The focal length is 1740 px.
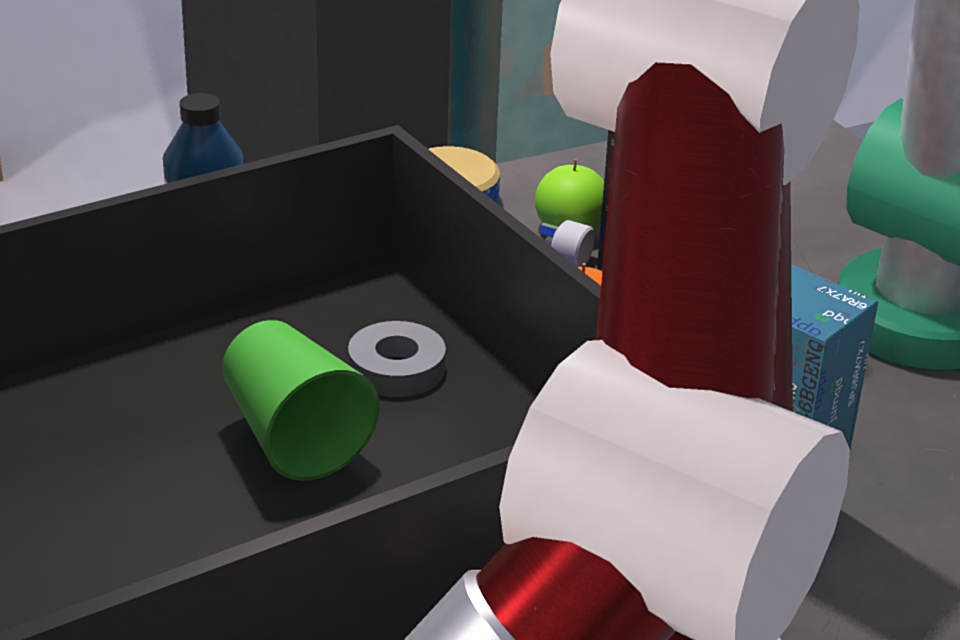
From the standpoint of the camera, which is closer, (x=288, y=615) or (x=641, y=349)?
(x=641, y=349)

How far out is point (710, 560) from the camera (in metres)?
0.57

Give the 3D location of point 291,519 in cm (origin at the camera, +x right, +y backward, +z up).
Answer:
(-12.3, -114.0, -13.1)

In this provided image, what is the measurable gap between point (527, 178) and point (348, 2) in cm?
76.0

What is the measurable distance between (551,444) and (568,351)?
0.62 m

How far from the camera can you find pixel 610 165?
1.37m

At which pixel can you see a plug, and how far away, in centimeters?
(571, 240), 140.1 centimeters

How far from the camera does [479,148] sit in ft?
9.29

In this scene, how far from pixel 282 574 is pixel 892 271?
1.919 feet

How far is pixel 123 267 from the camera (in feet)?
4.18

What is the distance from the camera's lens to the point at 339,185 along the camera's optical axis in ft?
4.42

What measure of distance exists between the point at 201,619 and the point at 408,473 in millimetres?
274

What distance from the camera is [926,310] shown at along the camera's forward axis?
51.80 inches

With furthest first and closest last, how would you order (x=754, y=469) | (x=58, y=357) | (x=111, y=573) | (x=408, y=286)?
(x=408, y=286), (x=58, y=357), (x=111, y=573), (x=754, y=469)

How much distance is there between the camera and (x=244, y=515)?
1.14 metres

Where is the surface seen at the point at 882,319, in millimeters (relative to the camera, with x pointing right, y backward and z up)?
(303, -1310, 0)

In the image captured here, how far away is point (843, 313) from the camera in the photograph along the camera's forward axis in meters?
1.07

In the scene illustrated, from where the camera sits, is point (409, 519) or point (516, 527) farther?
point (409, 519)
